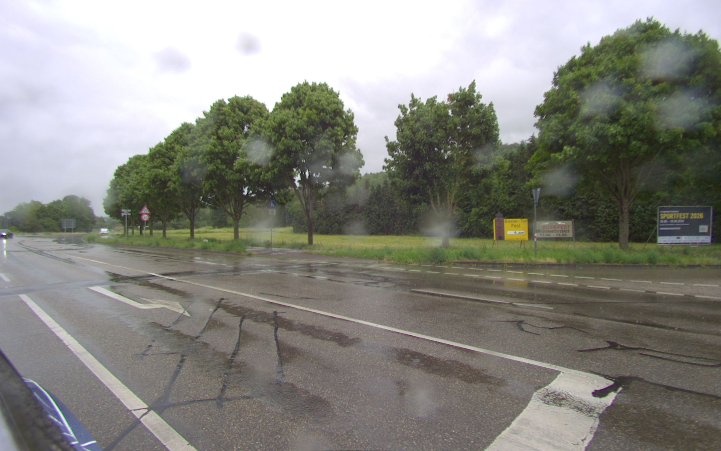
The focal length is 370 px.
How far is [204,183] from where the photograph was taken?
2867 centimetres

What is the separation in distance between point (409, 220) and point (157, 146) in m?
34.6

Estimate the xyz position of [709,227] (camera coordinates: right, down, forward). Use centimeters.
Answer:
(2053, 19, 2171)

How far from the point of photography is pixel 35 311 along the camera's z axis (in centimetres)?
656

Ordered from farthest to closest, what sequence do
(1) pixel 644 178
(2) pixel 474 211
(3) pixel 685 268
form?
(2) pixel 474 211 > (1) pixel 644 178 > (3) pixel 685 268

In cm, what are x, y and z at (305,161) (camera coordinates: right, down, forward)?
(-308, -382, 2346)

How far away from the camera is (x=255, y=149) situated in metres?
24.5

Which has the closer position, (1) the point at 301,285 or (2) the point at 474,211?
(1) the point at 301,285

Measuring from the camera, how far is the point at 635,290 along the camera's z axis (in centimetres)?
907

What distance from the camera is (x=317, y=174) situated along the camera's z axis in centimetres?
2415

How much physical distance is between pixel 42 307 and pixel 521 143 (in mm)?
50179

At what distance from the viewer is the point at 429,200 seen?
22.0 metres

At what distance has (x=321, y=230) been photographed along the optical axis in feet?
226

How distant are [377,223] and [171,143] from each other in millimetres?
32417

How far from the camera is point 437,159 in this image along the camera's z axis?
21.4m

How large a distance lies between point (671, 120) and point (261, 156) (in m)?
21.2

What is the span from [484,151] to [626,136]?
6.52m

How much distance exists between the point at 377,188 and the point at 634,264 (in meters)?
48.6

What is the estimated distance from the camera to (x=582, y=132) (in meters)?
18.3

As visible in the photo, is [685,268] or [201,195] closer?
[685,268]

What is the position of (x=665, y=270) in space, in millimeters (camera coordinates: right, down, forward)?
(11940, 1743, 14414)

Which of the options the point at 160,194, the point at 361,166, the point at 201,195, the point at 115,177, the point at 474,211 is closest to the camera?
the point at 361,166
